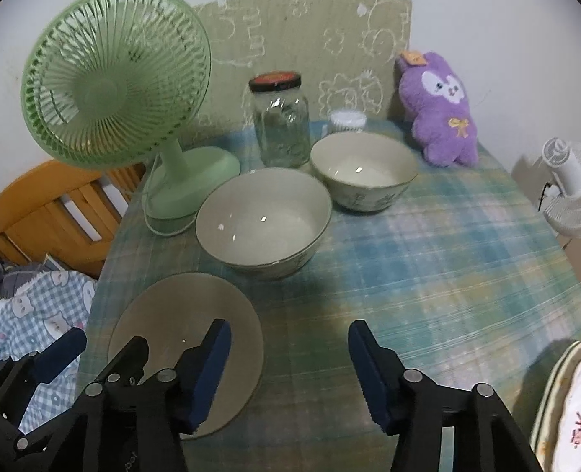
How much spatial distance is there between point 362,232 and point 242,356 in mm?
198

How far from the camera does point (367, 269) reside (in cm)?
25.8

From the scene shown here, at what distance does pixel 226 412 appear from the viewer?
4.77 inches

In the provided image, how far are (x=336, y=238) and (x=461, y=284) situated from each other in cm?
15.2

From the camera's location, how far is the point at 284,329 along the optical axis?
0.736ft

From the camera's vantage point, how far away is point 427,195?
1.060 feet

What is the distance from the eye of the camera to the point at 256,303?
0.245 m

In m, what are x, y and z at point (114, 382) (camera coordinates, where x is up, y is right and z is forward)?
(-0.059, -0.074, 0.076)

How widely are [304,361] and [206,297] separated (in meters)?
0.100

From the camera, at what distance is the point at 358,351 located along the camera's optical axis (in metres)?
0.097

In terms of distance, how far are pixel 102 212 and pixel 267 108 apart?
0.499 metres

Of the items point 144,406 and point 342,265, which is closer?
point 144,406

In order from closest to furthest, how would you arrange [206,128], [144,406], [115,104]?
1. [144,406]
2. [115,104]
3. [206,128]

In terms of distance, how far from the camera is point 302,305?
0.239 meters

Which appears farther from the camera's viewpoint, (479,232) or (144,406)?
(479,232)

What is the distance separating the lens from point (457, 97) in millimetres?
320

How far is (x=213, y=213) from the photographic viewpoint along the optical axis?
0.247m

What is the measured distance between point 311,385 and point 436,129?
0.396 m

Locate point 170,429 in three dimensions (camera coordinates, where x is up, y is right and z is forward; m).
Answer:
(-0.050, -0.032, 0.048)

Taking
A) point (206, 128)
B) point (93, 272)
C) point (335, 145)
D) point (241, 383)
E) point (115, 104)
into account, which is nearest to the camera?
point (241, 383)

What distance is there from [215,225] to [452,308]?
251mm

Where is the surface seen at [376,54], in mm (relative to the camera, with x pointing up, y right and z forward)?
(332, 154, 363)

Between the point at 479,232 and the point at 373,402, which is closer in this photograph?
the point at 373,402
